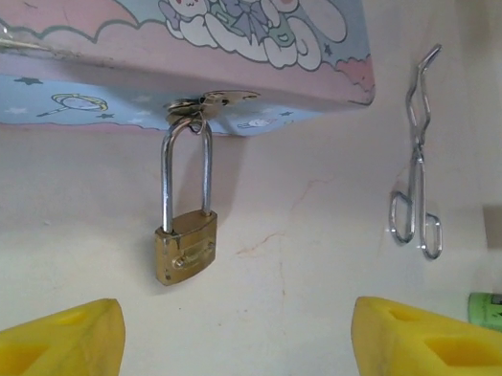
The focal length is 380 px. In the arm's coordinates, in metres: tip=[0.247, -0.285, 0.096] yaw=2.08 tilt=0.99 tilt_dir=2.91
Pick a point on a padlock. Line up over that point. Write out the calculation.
Padlock: at (185, 247)
Going straight down, the gripper lands at: (93, 297)
Gap right in the image ~ 0.030 m
Gap up in the image ~ 0.020 m
Image right, in the arm's axes = (cos(yaw), sin(yaw)) = (cos(2.08), sin(2.08)) = (-0.487, 0.873)
Image up, in the arm's axes = (-sin(yaw), cos(yaw)) = (-0.873, -0.487)
Move = gap right * image right + gap up * image up = 0.030 * (-0.487, 0.873) + 0.020 * (-0.873, -0.487) = (-0.032, 0.016) m
Target = tip + move = (0.247, -0.285) + (-0.032, 0.016) = (0.215, -0.269) m
Distance to move = sqrt((-0.032)**2 + 0.016**2) = 0.036 m
Lined up before moving (within 0.02 m)? 0.036 >= 0.02, so no
